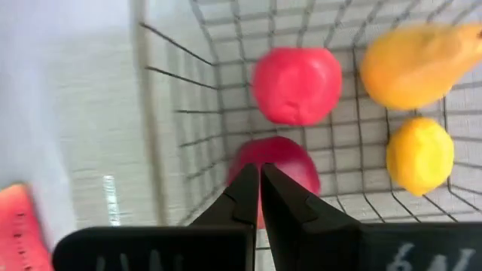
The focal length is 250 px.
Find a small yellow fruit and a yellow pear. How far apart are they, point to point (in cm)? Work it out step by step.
Small yellow fruit: pixel (420, 144), depth ≈ 21.9 cm
Yellow pear: pixel (420, 56), depth ≈ 17.9 cm
Difference across the image ≈ 7.2 cm
Depth difference = 21.9 - 17.9 = 4.0 cm
Total distance = sqrt(difference across the image^2 + depth difference^2) = sqrt(7.2^2 + 4.0^2) = 8.2 cm
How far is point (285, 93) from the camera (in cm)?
19.6
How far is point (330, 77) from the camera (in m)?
0.20
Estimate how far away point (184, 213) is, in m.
0.27
